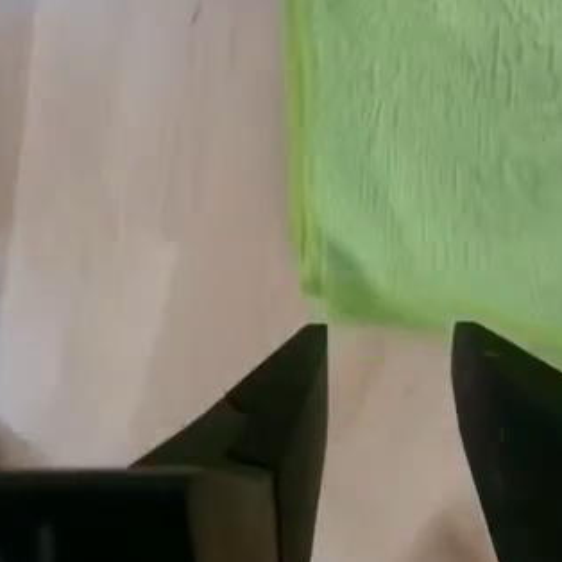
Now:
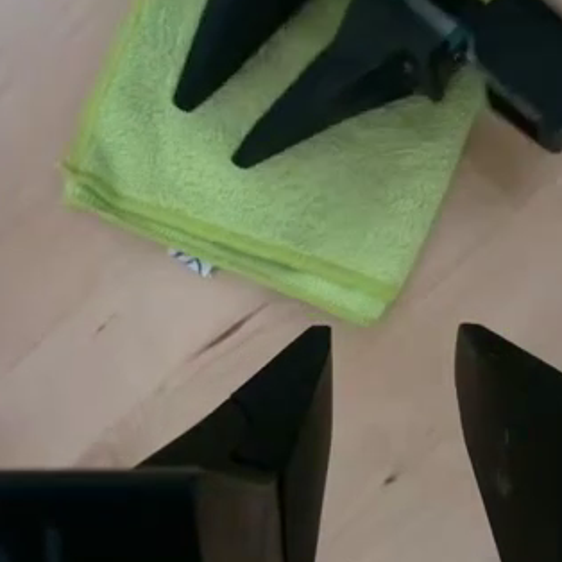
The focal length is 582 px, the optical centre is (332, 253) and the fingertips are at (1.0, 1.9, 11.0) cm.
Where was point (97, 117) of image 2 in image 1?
[313, 207]
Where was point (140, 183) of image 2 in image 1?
[397, 273]
